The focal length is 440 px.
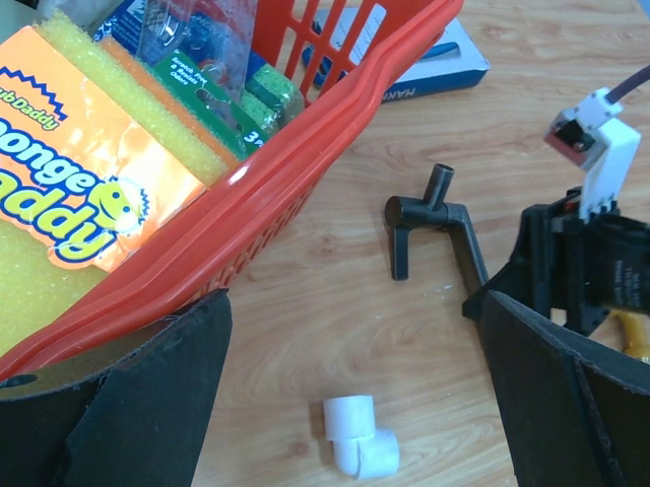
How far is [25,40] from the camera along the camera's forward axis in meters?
0.14

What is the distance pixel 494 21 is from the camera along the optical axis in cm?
60.6

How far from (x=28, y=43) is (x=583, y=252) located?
0.964ft

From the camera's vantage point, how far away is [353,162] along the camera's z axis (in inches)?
17.70

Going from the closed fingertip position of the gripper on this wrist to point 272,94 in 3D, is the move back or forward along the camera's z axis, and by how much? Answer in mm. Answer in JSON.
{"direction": "forward", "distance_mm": 120}

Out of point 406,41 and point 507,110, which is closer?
point 406,41

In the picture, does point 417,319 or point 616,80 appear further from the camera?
point 616,80

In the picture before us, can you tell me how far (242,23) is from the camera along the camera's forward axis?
0.24 meters

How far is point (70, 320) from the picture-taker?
0.11 metres

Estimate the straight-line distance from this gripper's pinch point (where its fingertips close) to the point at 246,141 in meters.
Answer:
0.11

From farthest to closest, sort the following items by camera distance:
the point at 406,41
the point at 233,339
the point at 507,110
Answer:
the point at 507,110 → the point at 233,339 → the point at 406,41

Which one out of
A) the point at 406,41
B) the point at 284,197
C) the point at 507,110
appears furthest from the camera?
the point at 507,110

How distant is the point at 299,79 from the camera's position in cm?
33.8

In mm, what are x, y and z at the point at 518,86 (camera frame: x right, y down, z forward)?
(256, -208, 562)

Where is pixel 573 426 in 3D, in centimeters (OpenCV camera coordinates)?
(5.0, 3.7, 8.3)

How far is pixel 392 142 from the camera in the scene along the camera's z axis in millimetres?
472

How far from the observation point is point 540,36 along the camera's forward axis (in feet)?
2.03

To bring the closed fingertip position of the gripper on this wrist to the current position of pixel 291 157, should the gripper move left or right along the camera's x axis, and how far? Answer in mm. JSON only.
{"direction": "left", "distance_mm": 21}

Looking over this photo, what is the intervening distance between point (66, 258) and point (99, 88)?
53mm

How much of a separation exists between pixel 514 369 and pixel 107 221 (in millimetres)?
127

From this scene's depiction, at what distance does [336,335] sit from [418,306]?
0.274 ft

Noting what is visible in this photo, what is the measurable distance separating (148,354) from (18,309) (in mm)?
67

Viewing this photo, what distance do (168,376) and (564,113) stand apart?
273mm

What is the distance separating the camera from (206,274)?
0.13 metres

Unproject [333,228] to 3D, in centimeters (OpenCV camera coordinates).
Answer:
(0.9, -1.4, 41.3)

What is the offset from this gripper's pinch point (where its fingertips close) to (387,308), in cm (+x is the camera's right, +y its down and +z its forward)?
(4.6, 4.0, 24.3)

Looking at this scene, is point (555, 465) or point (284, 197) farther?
point (284, 197)
